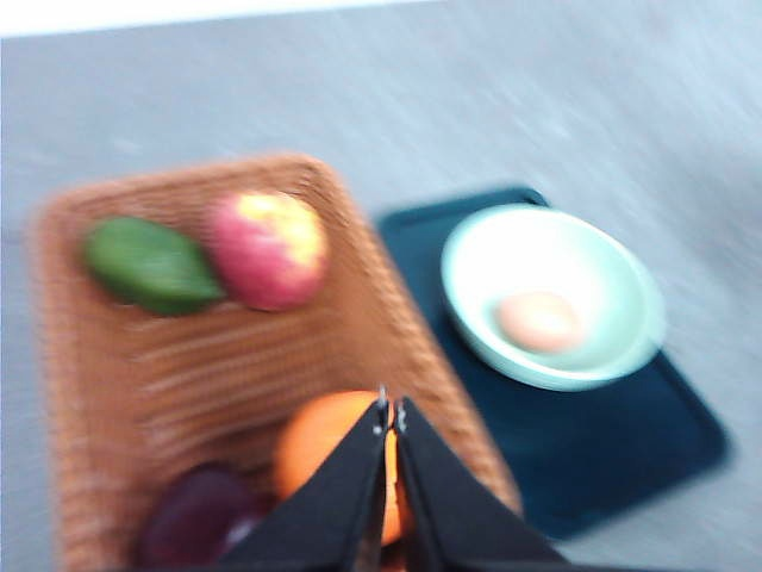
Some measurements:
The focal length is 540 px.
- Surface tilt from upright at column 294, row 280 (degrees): 14
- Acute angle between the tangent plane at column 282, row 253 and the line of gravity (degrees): 37
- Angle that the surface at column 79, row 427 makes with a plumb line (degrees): 25
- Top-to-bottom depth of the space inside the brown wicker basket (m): 0.056
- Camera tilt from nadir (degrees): 38
